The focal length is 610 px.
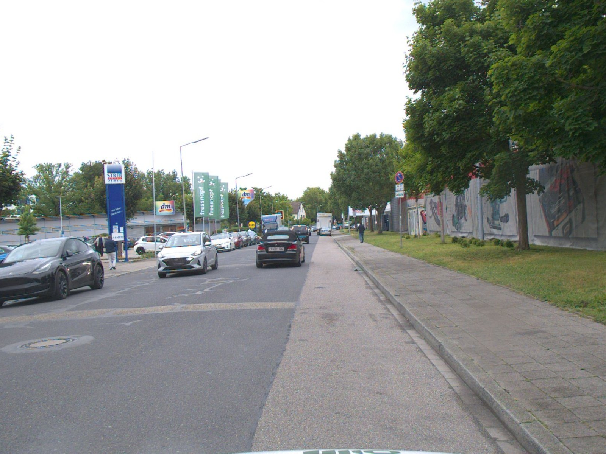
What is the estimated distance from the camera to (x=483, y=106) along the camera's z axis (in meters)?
18.3

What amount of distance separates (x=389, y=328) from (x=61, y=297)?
9936 millimetres

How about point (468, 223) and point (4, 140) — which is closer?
point (4, 140)

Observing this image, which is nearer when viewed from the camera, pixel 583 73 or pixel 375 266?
pixel 583 73

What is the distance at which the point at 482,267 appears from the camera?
16.1 metres

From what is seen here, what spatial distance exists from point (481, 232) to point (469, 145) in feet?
28.8

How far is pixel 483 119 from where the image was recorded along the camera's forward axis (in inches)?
716

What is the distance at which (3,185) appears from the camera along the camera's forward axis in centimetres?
2568

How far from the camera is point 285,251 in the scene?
22639 millimetres

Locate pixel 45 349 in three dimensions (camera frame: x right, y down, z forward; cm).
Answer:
(-342, 155, 823)

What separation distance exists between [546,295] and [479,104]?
9637 mm

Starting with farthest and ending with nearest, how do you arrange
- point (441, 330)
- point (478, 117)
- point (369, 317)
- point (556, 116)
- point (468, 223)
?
point (468, 223)
point (478, 117)
point (556, 116)
point (369, 317)
point (441, 330)

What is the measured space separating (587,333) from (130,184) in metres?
40.8

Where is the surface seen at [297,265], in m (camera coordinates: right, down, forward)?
(-0.21, 1.40, 23.01)

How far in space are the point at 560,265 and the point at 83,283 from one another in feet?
42.1

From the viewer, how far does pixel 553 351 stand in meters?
6.45

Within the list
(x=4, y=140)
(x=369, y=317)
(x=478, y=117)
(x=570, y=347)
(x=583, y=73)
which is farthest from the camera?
(x=4, y=140)

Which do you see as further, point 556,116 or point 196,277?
point 196,277

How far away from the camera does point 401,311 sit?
11.1 m

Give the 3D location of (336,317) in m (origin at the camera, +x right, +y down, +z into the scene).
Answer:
(0.56, 1.44, 10.26)

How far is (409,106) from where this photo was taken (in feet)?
66.8

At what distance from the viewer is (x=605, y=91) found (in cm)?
1093

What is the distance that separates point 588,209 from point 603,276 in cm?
960
